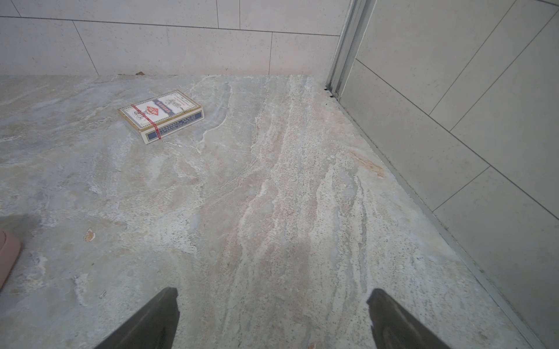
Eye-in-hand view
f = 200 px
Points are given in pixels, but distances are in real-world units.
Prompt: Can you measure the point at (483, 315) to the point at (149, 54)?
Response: 54.4 cm

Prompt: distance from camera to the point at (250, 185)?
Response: 22.3 cm

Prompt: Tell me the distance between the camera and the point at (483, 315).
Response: 16.3 cm

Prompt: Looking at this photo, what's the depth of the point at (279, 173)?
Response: 24.0 cm

